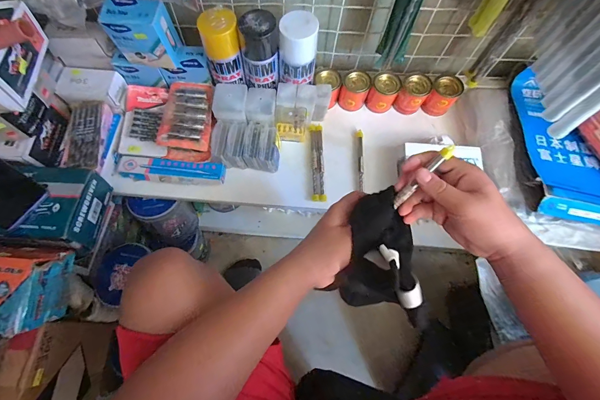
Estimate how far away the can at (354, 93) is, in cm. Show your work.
Endpoints: (359, 71), (349, 111)
True size ≈ 8.5 cm
Apparent size = √((359 - 349)² + (111 - 71)²) = 41 px
Focal length ≈ 310 px
Depth = focal length × true size / apparent size = 310 × 8.5 / 41 = 64.3 cm
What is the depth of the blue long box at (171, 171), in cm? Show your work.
Endpoints: (116, 166), (225, 175)
True size ≈ 21.1 cm
Apparent size = √((225 - 116)² + (175 - 166)²) = 109 px
Depth = focal length × true size / apparent size = 310 × 21.1 / 109 = 60.0 cm
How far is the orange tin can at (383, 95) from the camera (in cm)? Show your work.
Endpoints: (390, 72), (376, 113)
True size ≈ 8.6 cm
Apparent size = √((390 - 376)² + (113 - 72)²) = 43 px
Depth = focal length × true size / apparent size = 310 × 8.6 / 43 = 62.0 cm
